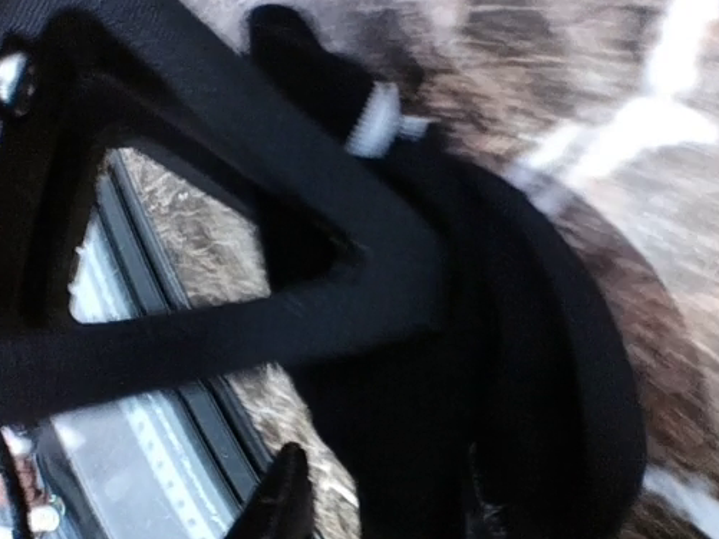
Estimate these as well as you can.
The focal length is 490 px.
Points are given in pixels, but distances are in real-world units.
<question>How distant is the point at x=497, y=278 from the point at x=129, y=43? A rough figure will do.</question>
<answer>6 centimeters.</answer>
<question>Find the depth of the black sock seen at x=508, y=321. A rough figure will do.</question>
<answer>7 centimeters.</answer>
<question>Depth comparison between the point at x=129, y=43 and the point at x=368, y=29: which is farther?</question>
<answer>The point at x=368, y=29.</answer>
